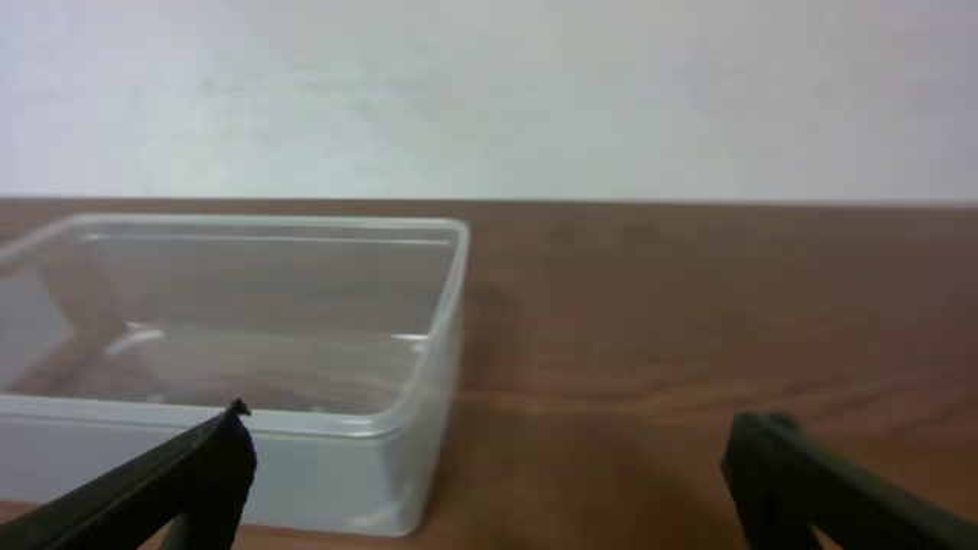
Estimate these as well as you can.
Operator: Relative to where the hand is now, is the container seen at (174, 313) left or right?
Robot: left
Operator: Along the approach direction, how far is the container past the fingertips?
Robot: 27.9 cm
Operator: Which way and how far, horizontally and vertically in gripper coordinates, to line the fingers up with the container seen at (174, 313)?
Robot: left by 25.6 cm and down by 12.7 cm
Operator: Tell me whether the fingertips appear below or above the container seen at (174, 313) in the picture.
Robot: below
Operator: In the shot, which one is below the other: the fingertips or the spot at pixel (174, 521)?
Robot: the spot at pixel (174, 521)
